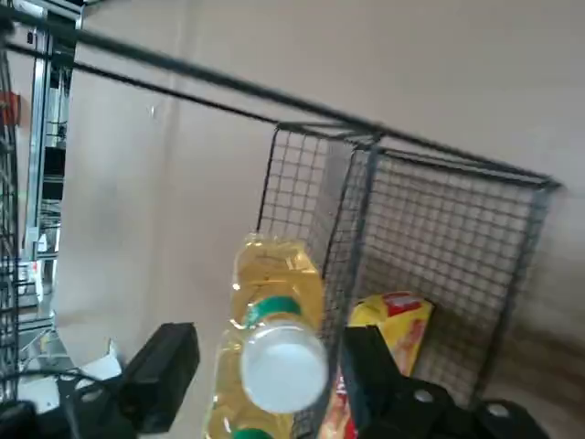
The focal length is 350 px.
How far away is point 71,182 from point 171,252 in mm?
765

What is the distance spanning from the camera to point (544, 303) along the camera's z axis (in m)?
0.31

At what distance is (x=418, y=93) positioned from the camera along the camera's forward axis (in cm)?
38.4

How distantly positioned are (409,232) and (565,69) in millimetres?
198

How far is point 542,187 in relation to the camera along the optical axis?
0.31 meters

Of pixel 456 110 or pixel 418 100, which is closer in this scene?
pixel 456 110

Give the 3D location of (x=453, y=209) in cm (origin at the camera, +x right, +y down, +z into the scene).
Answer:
(16.2, -1.4, 35.9)

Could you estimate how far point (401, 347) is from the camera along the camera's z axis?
0.34 metres

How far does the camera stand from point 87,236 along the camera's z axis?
1.14m

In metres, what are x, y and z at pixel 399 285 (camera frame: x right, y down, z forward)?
(0.118, 0.070, 0.398)

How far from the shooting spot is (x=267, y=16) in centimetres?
55.2

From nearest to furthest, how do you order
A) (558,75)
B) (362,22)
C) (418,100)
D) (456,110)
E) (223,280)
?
(558,75), (456,110), (418,100), (362,22), (223,280)

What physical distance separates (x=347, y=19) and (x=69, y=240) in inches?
48.70

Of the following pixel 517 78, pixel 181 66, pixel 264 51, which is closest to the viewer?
pixel 181 66

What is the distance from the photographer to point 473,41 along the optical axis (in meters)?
0.35

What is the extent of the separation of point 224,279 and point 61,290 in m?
1.05

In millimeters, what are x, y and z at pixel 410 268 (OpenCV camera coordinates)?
(127, 50, 390)

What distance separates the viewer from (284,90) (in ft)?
1.72

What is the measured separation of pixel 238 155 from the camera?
60.0 cm

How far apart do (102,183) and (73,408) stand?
1098mm

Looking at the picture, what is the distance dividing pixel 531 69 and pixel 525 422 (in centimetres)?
33.7

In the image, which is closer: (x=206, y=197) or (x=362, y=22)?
(x=362, y=22)

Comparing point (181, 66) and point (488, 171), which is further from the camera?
point (488, 171)
